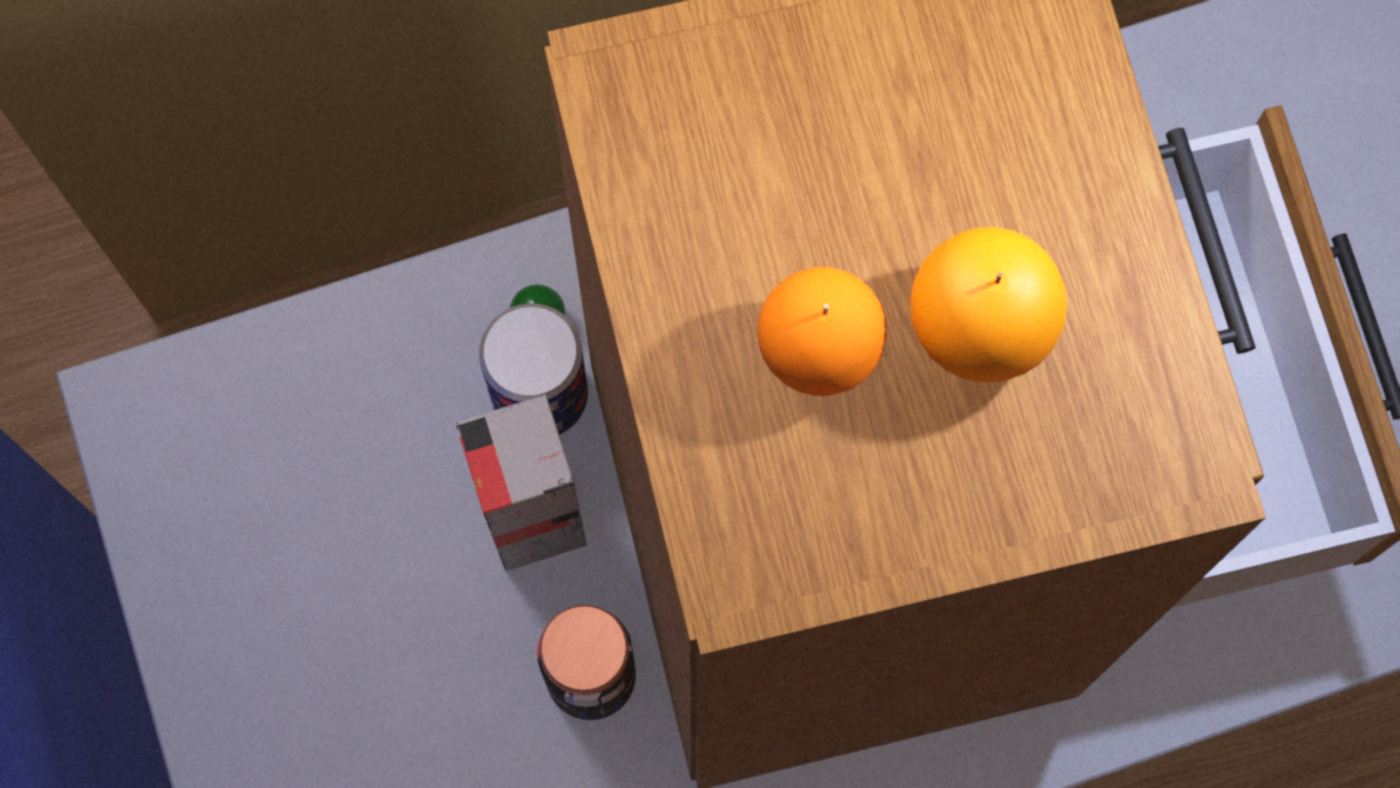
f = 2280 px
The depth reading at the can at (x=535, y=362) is 5.3 ft.
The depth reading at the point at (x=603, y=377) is 4.9 ft.
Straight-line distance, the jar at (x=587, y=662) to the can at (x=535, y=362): 0.7 ft.
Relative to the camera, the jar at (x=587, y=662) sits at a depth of 5.1 ft.
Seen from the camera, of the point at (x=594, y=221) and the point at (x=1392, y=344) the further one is the point at (x=1392, y=344).
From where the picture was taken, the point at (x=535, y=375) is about 5.3 ft away.
